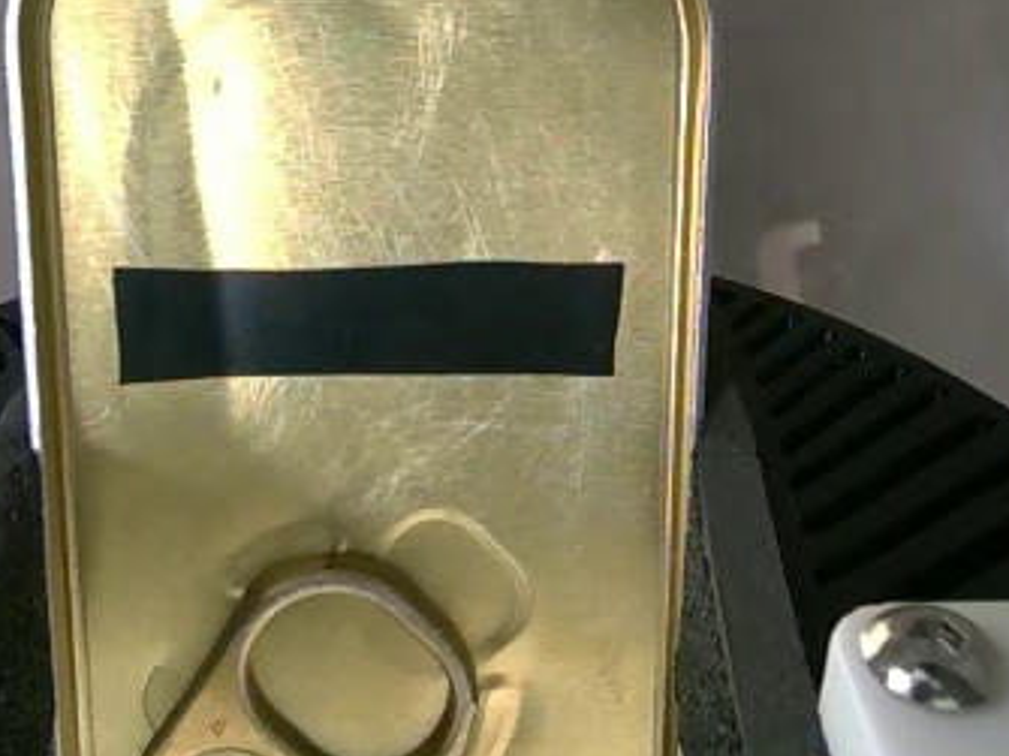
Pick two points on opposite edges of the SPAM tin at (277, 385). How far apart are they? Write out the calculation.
Real size ≈ 5.2 cm
Edge pixels: (28, 385), (700, 385)
Size in the image = 700 − 28 = 672 px
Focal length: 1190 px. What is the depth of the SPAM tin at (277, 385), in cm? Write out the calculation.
Depth = focal length × real size / size in the image = 1190 × 5.2 / 672 = 9.2 cm
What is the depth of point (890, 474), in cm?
8.6
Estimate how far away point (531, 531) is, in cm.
9.6
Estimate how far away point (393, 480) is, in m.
0.095
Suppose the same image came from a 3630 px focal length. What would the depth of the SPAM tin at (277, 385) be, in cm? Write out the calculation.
Depth = focal length × real size / size in the image = 3630 × 5.2 / 672 = 28.1 cm
